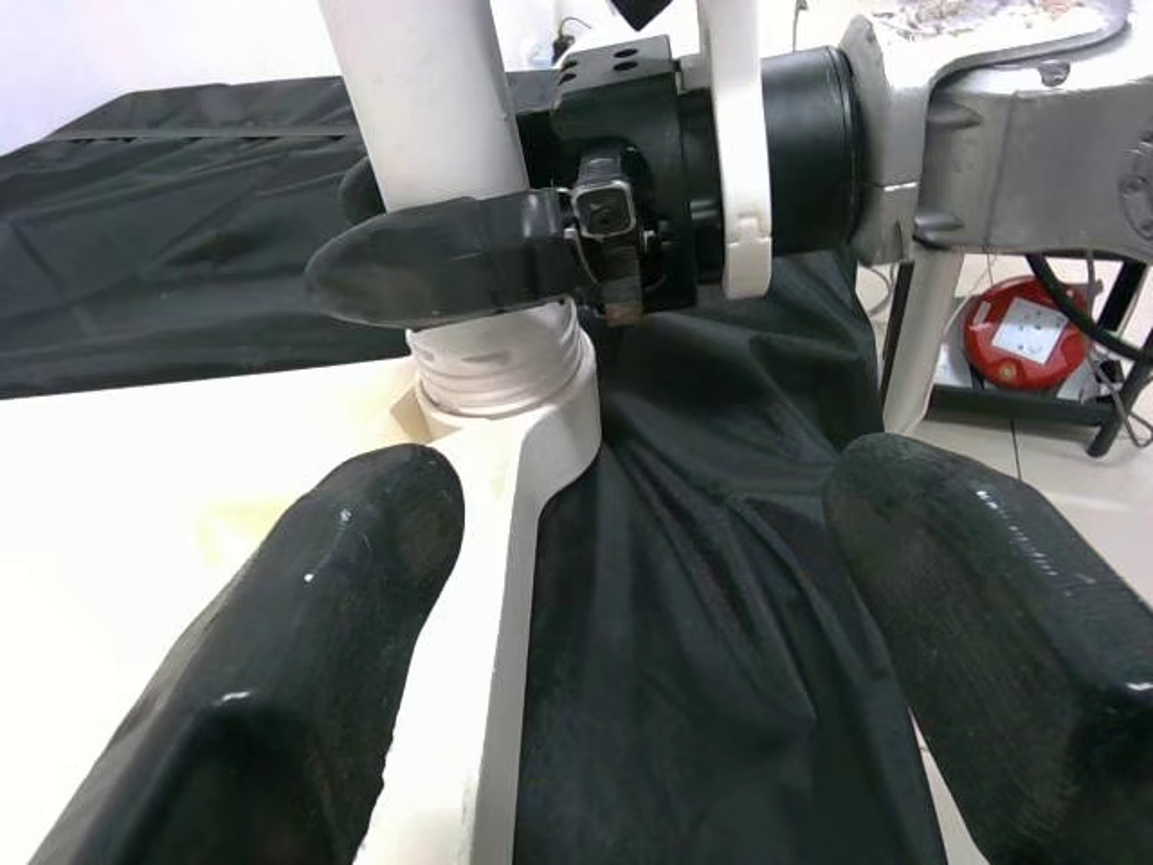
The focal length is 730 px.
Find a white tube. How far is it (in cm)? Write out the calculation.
Location: (422, 71)
Edges: (356, 109), (504, 77)
Size in the image = sqrt((504 - 356)^2 + (109 - 77)^2) = 151 px
True size ≈ 3.3 cm
Distance from the camera = focal length * true size / size in the image = 730 * 3.3 / 151 = 16.0 cm
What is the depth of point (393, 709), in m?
0.079
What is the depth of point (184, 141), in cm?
50.3
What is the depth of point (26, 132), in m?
0.553
